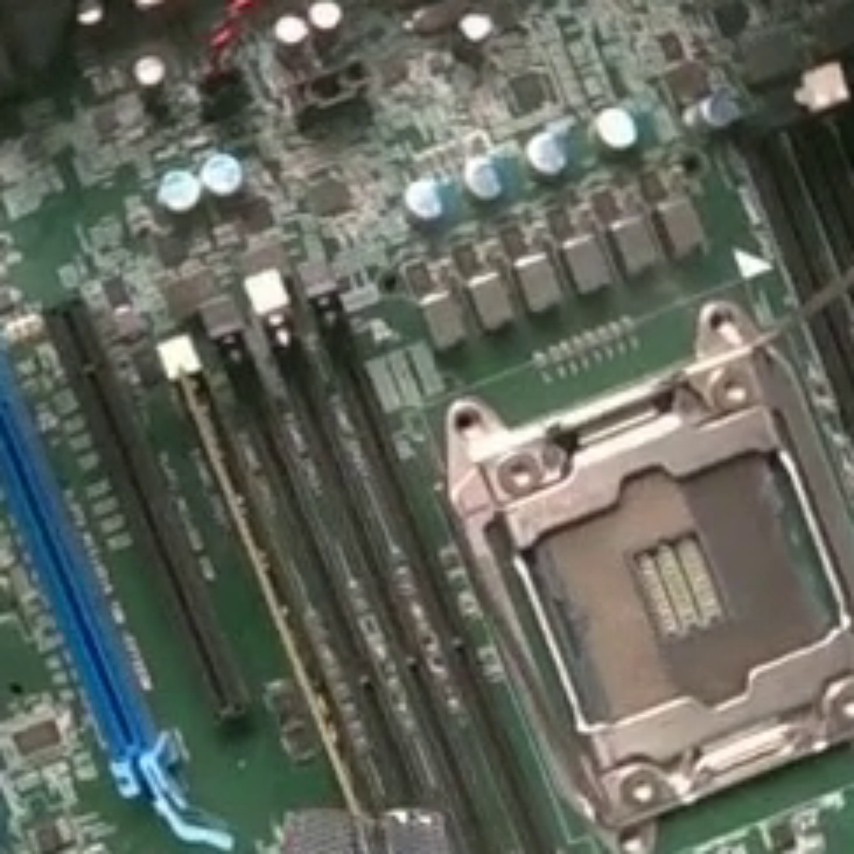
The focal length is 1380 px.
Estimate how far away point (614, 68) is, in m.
0.286
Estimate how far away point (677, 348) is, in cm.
28.8
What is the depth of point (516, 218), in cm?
28.6
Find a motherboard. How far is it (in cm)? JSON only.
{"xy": [260, 456], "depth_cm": 28.5}
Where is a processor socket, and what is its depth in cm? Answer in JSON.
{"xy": [673, 572], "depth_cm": 28.7}
